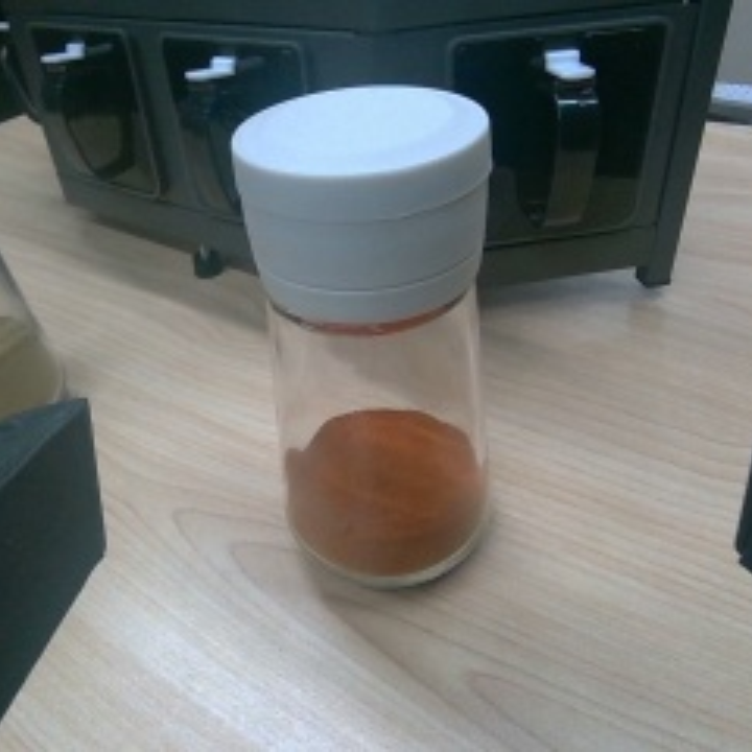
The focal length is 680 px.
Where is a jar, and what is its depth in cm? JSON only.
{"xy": [361, 161], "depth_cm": 13.4}
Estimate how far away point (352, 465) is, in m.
0.178
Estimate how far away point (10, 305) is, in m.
0.262
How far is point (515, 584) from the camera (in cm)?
20.8
